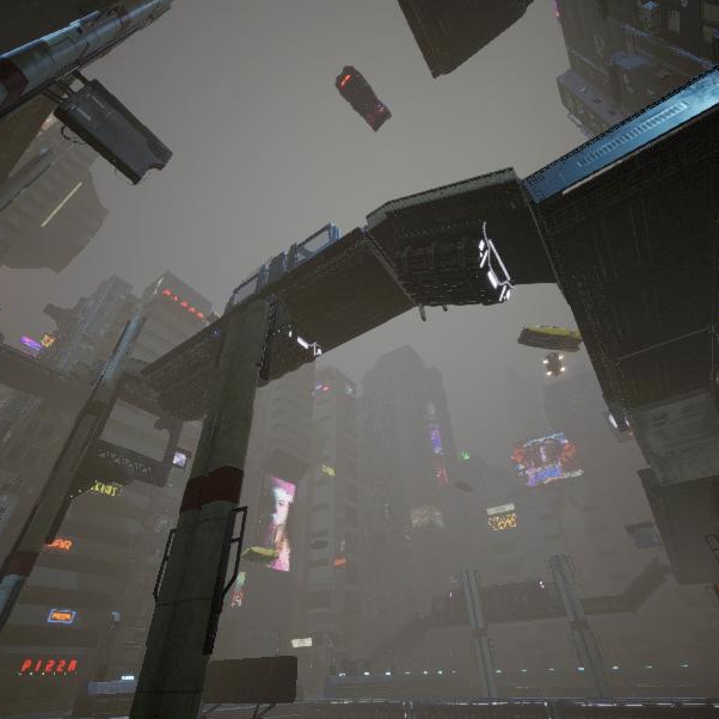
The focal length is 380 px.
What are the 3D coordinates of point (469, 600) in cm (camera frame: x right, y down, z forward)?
(1736, 3795, 6034)

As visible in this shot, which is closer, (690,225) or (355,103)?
(690,225)

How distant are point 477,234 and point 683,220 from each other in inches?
279

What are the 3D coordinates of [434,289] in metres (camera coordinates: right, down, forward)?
(3.24, -3.06, 16.77)

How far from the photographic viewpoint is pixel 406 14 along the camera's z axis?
69.2 feet

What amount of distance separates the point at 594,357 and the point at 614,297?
209 inches

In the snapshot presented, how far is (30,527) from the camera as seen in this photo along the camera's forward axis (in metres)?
19.9

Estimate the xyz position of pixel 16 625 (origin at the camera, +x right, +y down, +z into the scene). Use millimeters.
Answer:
(-30334, 23429, 33168)

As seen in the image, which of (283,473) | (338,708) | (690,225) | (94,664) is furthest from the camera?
(283,473)

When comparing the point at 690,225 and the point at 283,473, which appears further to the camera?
the point at 283,473

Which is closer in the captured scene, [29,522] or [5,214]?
[29,522]

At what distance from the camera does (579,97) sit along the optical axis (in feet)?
120

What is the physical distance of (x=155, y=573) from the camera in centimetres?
5084

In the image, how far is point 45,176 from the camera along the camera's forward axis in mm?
55218

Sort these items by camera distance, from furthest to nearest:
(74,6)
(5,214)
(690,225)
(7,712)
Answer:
(5,214)
(7,712)
(74,6)
(690,225)

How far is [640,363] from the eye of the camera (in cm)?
2003

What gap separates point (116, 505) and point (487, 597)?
54904 millimetres

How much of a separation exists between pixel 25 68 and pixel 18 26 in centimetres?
1495

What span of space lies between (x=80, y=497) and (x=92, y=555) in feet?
20.5

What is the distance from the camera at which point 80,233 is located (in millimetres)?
59734

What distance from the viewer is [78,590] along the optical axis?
123 ft

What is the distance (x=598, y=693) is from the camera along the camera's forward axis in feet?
154

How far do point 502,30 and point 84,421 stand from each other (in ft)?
110
